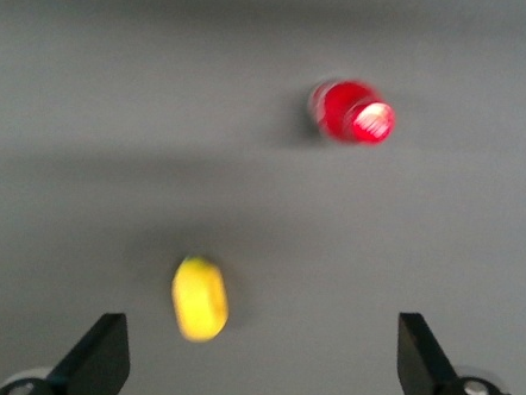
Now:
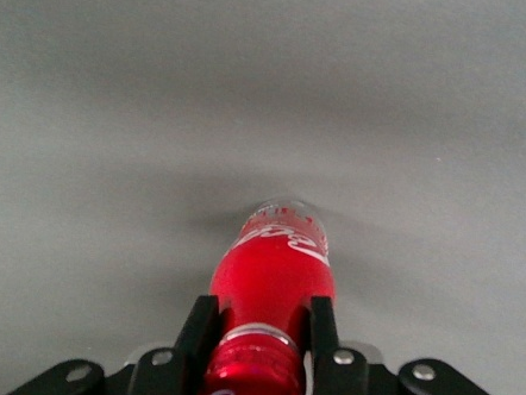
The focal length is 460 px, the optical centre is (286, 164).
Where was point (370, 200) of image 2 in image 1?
[379, 74]
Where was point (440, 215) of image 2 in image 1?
[422, 80]
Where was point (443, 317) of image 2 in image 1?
[427, 143]
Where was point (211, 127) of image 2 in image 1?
[277, 36]
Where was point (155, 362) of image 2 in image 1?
on the gripper
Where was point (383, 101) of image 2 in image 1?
[383, 10]
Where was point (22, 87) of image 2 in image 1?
[150, 18]
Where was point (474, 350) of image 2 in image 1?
[446, 162]
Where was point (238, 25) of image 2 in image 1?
out of view
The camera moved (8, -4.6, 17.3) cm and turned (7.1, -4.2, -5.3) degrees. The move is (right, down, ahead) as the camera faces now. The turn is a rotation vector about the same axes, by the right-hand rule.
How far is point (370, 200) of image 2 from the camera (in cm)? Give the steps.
Match in image 1: (379, 74)
Lens distortion: small
Corrected for the turn = (379, 74) rotated by (-7.1, 4.2, 5.3) degrees = (418, 141)
Parallax in y = 141 − 200 = -59 px
Pixels from centre = 141 − 164 = -23 px
Depth = (focal length × move down − pixels from centre × move ahead) / parallax = (460 × (-4.6) − (-23) × 17.3) / (-59) = (-2116 − (-397.9)) / (-59) = -1718.1 / (-59) = 29.1 cm
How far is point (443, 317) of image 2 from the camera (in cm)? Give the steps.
Match in image 1: (427, 143)
Lens distortion: small
Corrected for the turn = (427, 143) rotated by (-7.1, 4.2, 5.3) degrees = (464, 215)
Parallax in y = 215 − 317 = -102 px
Pixels from centre = 215 − 164 = 51 px
Depth = (focal length × move down − pixels from centre × move ahead) / parallax = (460 × (-4.6) − 51 × 17.3) / (-102) = (-2116 − 882.3) / (-102) = -2998.3 / (-102) = 29.4 cm
